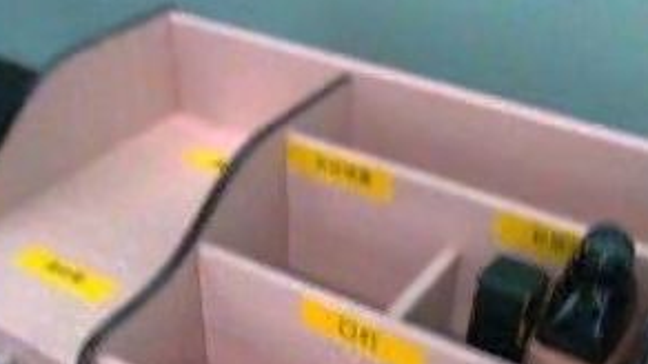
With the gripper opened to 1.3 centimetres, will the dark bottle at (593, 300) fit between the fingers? No
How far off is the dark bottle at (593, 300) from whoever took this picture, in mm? 272 millimetres
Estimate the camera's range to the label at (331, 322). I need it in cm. 30.8 centimetres
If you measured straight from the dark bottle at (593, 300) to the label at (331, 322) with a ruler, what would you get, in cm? 8.9 centimetres
